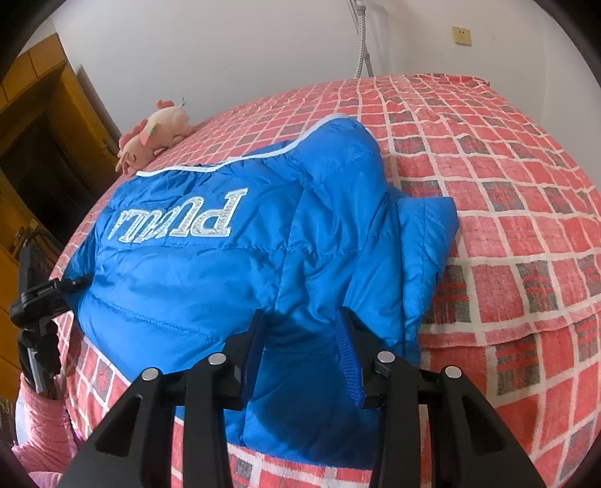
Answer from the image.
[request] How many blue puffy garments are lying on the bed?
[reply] There is one blue puffy garment on the bed.
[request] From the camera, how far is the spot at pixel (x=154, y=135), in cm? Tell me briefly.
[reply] Roughly 57.2cm from the viewpoint.
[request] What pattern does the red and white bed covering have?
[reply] It has a plaid pattern of crossing lines and squares.
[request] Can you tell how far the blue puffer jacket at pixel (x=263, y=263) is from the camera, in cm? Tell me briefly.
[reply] 13.3cm from the camera.
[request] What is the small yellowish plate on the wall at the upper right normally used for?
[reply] It is normally used as an electrical outlet for plugging in devices.
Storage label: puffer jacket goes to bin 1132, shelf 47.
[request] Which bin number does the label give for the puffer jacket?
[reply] Bin 1132
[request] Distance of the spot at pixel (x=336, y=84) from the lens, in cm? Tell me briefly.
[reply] It's 53.5cm away.
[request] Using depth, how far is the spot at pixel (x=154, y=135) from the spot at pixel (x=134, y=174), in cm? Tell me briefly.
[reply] Close to 16.6cm.
